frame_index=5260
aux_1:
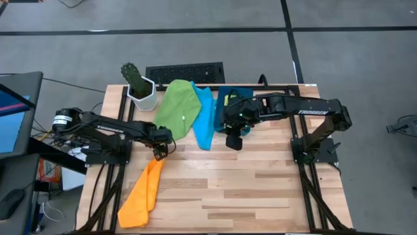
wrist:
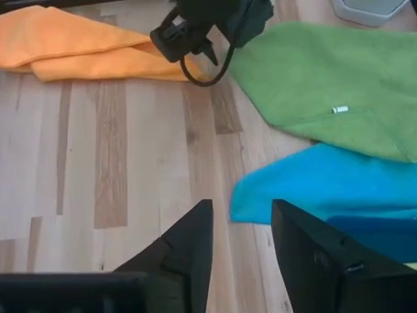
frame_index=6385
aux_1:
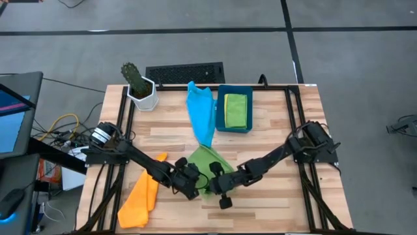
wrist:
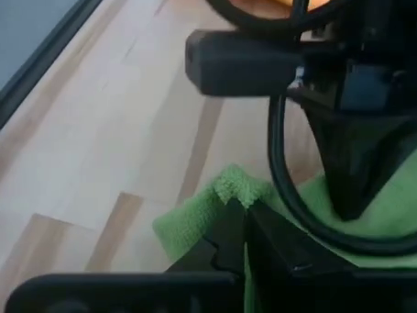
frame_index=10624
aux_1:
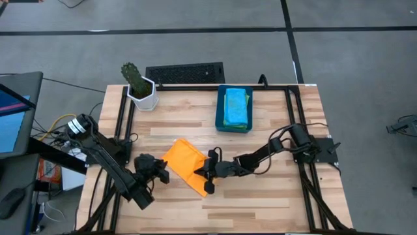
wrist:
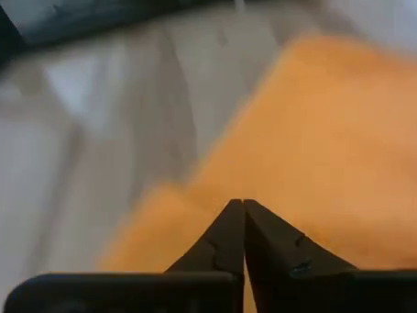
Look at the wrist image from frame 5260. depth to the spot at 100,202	410 mm.
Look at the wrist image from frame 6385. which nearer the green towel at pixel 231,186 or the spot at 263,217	The spot at 263,217.
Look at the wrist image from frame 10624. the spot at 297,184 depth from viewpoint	163 mm.
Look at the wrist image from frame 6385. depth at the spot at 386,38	116 mm.
